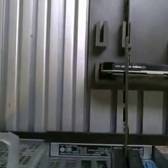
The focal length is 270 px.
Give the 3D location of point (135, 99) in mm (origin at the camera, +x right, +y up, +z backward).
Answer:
(77, -23, -391)

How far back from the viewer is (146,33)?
383mm

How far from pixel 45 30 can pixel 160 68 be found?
17.7 centimetres

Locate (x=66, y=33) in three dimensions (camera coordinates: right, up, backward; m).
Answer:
(-0.024, 0.074, -0.388)

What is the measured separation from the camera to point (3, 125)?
38.5 centimetres

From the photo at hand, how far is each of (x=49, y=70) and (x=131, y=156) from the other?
26.4 centimetres

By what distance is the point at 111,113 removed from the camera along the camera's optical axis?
1.282 ft

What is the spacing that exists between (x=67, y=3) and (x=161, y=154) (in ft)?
0.812

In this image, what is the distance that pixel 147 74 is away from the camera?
31.0 centimetres

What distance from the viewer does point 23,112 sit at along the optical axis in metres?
0.387

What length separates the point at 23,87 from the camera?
0.387m

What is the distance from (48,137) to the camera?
37.5 cm

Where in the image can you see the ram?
[126,89]

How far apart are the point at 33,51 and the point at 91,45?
85 millimetres

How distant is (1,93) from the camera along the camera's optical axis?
15.22 inches

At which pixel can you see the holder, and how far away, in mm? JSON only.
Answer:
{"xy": [111, 55], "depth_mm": 381}
